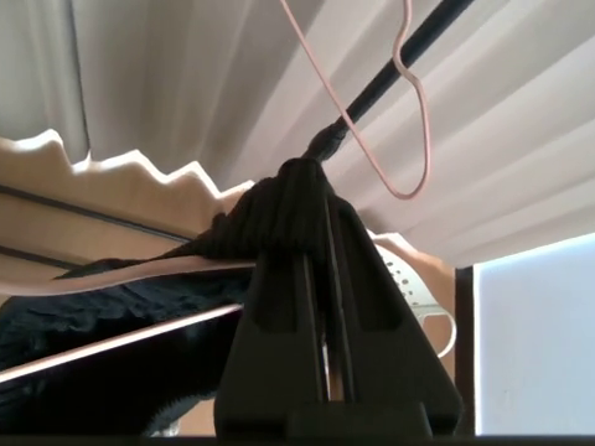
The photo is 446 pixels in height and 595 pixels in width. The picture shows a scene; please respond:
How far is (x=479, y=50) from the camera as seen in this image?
709mm

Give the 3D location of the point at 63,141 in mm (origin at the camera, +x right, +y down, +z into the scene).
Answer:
(-655, -228, 1098)

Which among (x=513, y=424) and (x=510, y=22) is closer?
(x=510, y=22)

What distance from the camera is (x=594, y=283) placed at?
1160 millimetres

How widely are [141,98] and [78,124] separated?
0.18m

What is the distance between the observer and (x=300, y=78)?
82.2 centimetres

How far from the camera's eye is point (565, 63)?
69.3cm

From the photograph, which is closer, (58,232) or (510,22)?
(510,22)

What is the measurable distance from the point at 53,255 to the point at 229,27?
79.3 cm

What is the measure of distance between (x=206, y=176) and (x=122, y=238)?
1.068 ft

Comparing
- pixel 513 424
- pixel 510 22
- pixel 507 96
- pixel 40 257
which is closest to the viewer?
pixel 510 22

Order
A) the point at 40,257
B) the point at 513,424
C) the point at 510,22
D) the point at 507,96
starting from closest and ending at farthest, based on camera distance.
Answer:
the point at 510,22 < the point at 507,96 < the point at 40,257 < the point at 513,424

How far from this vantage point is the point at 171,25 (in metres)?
0.75

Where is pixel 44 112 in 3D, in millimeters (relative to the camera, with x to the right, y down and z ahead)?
(-696, -305, 1072)

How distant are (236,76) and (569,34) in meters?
0.61

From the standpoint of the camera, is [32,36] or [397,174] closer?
[32,36]

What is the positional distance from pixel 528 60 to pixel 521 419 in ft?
3.48

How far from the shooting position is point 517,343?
1322 mm

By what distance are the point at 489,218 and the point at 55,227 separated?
4.199 ft

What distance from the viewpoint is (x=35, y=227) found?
1094 millimetres

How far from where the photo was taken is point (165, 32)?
0.77 meters

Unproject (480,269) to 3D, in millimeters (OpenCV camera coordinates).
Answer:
(694, 177, 1555)

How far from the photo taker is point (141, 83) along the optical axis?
93.7 centimetres
